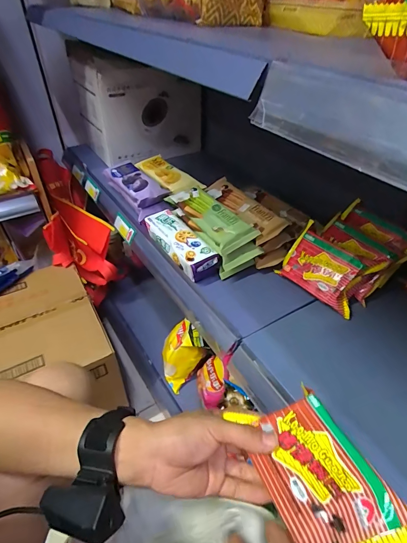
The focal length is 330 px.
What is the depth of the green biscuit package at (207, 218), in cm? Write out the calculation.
Opposite edges: (183, 191), (242, 246)
True size: about 15.0 cm
Size in pixels = sqrt((242 - 183)^2 + (246 - 191)^2) = 81 px
Depth = focal length * true size / size in pixels = 330 * 15.0 / 81 = 61.1 cm
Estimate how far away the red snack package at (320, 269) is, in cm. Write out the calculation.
Opposite edges: (278, 271), (349, 319)
True size: about 13.9 cm
Size in pixels = sqrt((349 - 278)^2 + (319 - 271)^2) = 86 px
Depth = focal length * true size / size in pixels = 330 * 13.9 / 86 = 53.3 cm
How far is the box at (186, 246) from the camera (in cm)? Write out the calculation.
Opposite edges: (152, 215), (212, 275)
True size: about 16.0 cm
Size in pixels = sqrt((212 - 152)^2 + (275 - 215)^2) = 85 px
Depth = focal length * true size / size in pixels = 330 * 16.0 / 85 = 62.1 cm
